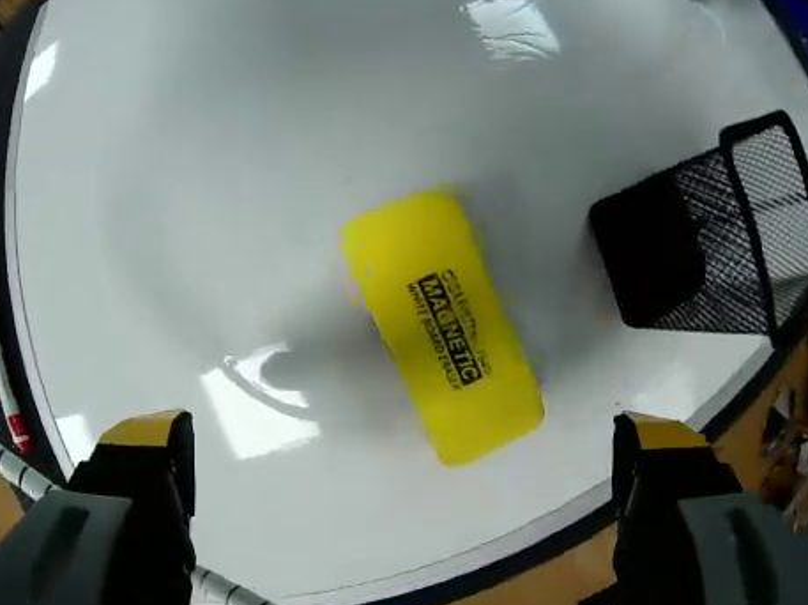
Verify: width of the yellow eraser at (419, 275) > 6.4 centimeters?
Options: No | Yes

No

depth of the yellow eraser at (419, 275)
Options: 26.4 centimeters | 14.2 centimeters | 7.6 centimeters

14.2 centimeters

